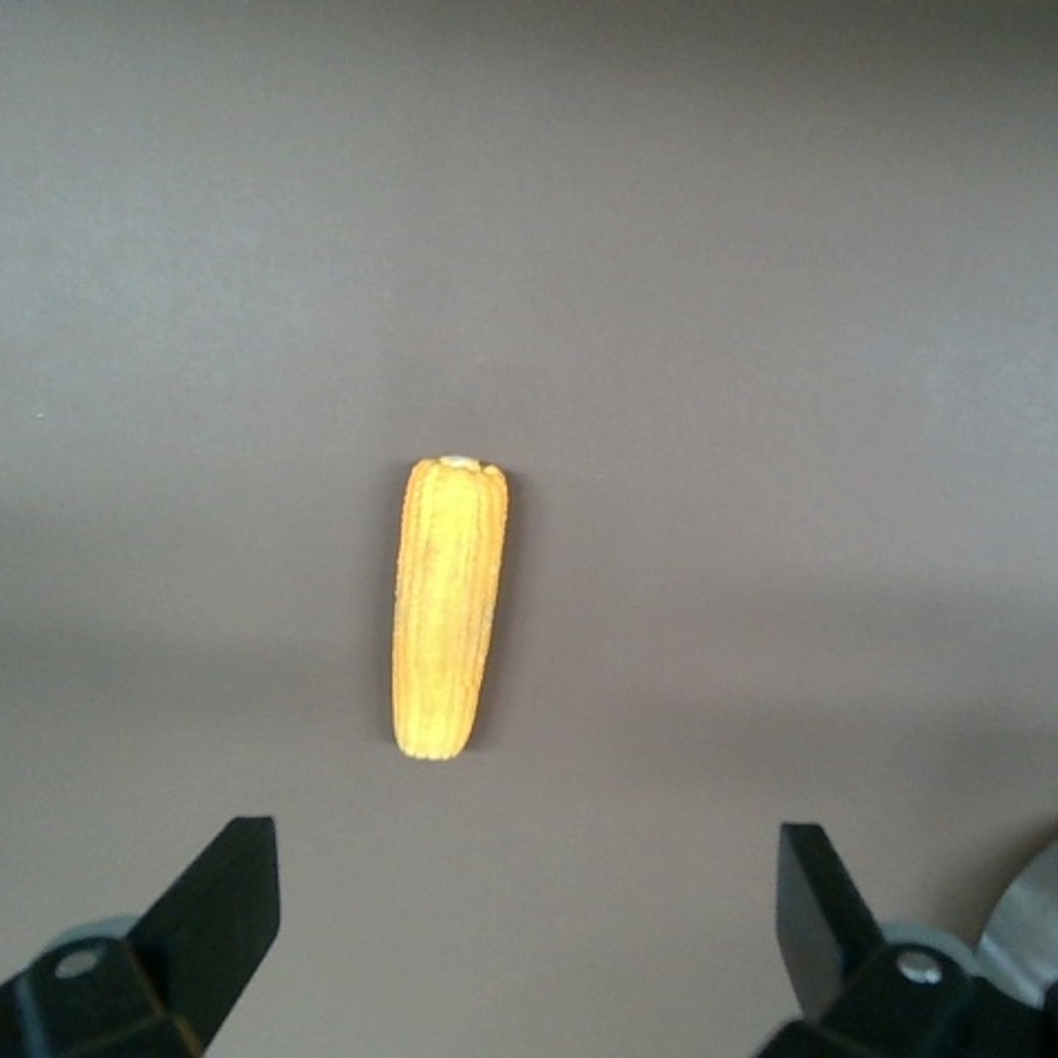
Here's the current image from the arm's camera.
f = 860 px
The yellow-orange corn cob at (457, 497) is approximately 5cm in width.
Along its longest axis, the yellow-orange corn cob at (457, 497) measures 15cm.
